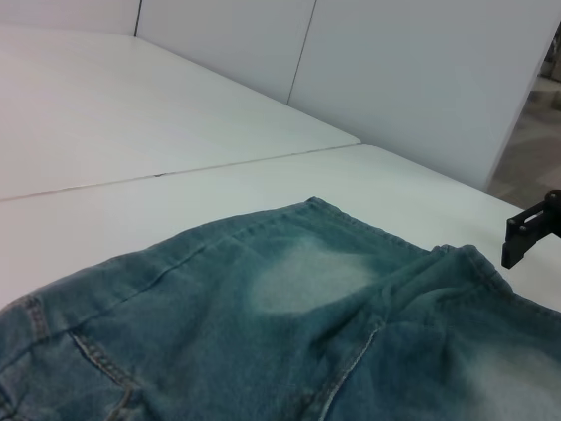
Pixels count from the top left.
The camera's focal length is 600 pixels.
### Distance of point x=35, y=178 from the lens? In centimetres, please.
55.8

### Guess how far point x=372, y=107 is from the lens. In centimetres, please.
104.5

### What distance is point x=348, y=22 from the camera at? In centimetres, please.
104.4

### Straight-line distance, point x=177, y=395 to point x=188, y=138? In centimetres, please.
50.9

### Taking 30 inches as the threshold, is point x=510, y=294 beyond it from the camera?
nope

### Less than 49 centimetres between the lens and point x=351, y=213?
nope

